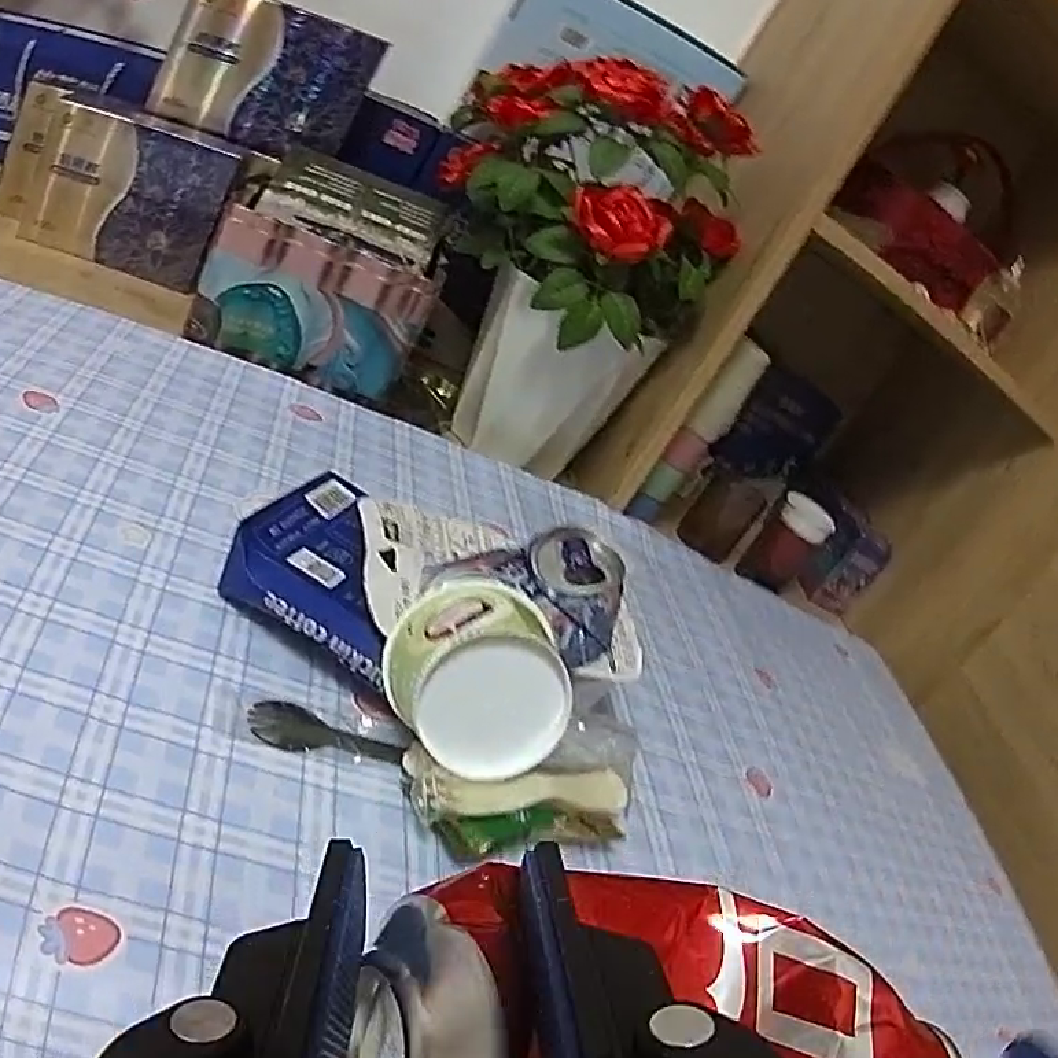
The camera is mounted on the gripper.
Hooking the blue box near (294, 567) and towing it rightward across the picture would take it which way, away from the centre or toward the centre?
Toward the centre.

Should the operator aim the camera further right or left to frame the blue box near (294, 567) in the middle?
Left.

